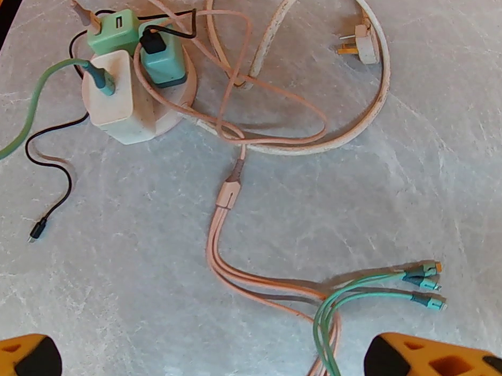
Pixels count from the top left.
If only the left half of the picture were kept, would the white charger plug near (x=125, y=116) be cropped out?

No.

Should the camera swing left or right to bring the teal plug near (x=163, y=61) toward the centre of the view?

Left.

